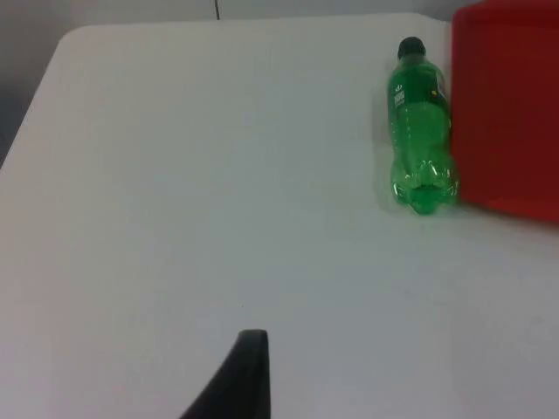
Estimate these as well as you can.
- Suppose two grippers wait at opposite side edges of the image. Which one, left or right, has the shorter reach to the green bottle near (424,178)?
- Right.
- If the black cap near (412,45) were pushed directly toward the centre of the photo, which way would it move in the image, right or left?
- Left.
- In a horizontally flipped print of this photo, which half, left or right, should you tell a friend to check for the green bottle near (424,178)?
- Left.
